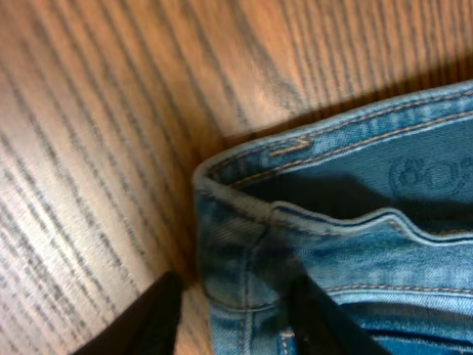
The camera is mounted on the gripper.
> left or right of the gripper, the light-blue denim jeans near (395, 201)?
right
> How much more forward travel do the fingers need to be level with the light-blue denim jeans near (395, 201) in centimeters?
approx. 1.1 centimeters
